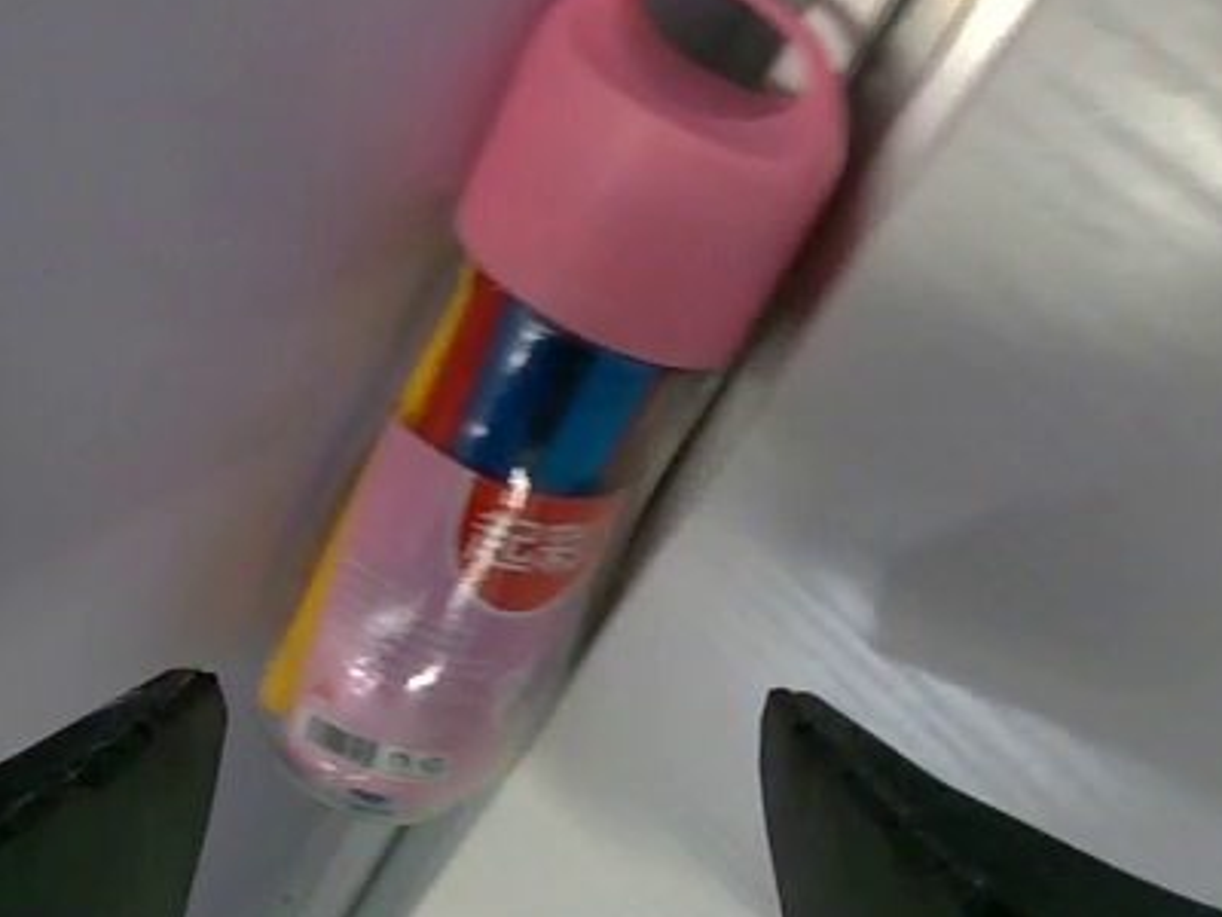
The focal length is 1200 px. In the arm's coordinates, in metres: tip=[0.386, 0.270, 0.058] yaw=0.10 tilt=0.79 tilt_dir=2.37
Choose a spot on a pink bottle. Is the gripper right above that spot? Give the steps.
Pink bottle: pixel (643, 194)
Going straight down, the gripper lands at: (642, 615)
Gap right in the image ≈ 0.009 m
Gap up in the image ≈ 0.061 m
Image right, in the arm's axes = (cos(yaw), sin(yaw)) = (cos(0.10), sin(0.10)) = (0.995, 0.100)
Image up, in the arm's axes = (-sin(yaw), cos(yaw)) = (-0.100, 0.995)
Move = gap right · image right + gap up · image up = 0.009 · (0.995, 0.100) + 0.061 · (-0.100, 0.995) = (0.003, 0.062) m
Target = tip + move = (0.386, 0.270) + (0.003, 0.062) = (0.389, 0.332) m
Length of the move = √(0.003² + 0.062²) = 0.062 m
Lined up (within 0.02 m)? 0.062 ≥ 0.02, so no
